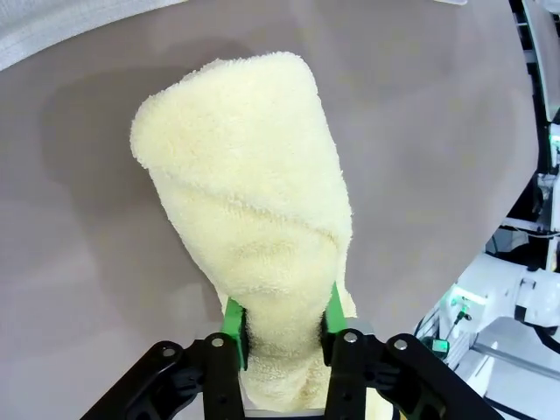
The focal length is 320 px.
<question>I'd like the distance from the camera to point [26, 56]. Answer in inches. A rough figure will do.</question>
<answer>4 inches</answer>
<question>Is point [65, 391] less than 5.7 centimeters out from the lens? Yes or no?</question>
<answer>No</answer>
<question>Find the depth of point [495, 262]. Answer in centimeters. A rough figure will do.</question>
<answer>56 centimeters</answer>
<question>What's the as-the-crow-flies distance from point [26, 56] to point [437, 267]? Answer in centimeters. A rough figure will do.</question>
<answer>37 centimeters</answer>
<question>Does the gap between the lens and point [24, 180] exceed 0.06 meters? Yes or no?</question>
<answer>Yes</answer>
